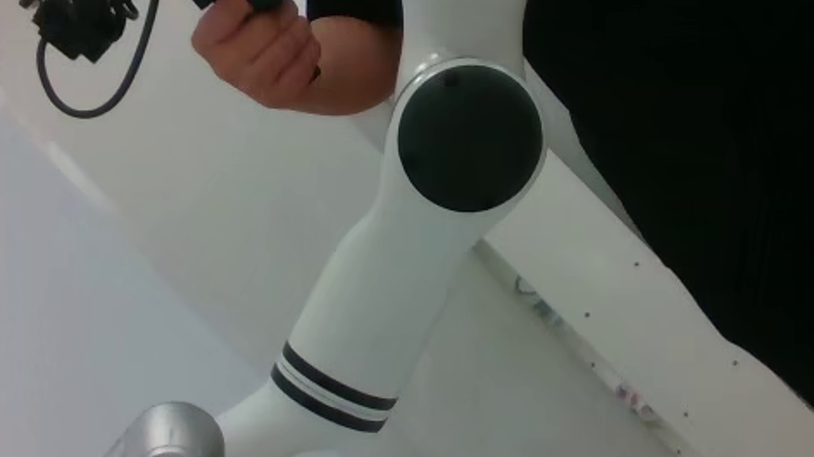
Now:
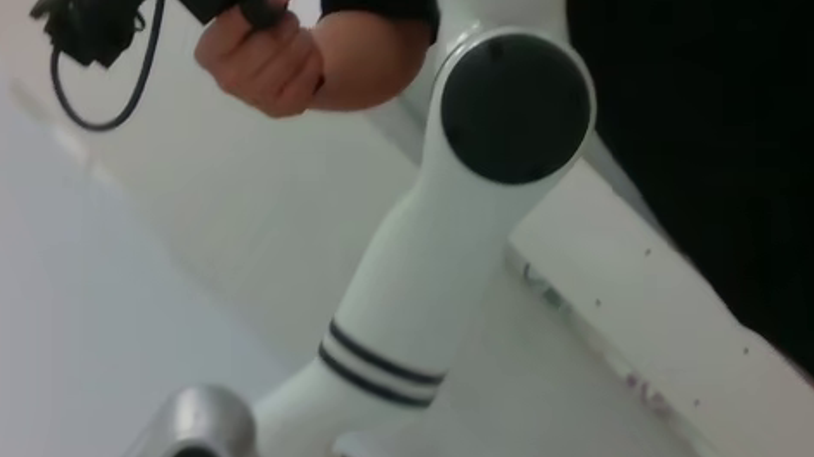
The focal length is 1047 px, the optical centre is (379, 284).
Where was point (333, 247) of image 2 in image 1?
[325, 259]
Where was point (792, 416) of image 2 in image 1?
[780, 428]
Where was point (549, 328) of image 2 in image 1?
[539, 340]
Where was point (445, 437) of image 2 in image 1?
[436, 449]
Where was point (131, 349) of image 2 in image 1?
[119, 366]
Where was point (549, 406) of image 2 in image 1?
[539, 418]
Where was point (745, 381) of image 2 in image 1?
[734, 394]
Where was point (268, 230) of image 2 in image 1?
[260, 242]
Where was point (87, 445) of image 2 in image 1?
out of view
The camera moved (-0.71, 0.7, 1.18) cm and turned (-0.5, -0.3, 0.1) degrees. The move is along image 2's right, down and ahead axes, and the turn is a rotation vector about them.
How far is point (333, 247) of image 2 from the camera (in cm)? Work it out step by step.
Same point in image 1: (325, 259)
Lens distortion: small
Corrected for the turn = (325, 259) rotated by (0.5, 0.3, -0.1) degrees = (330, 250)
Disparity in x = 330 - 333 = -3 px, too small to triangulate
Depth ~ 191.3 cm
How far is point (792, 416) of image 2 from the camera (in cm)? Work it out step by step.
Same point in image 1: (780, 428)
Lens distortion: small
Corrected for the turn = (780, 428) rotated by (0.5, 0.3, -0.1) degrees = (786, 418)
Disparity in x = 786 - 792 = -6 px, too small to triangulate
Depth ~ 186.6 cm
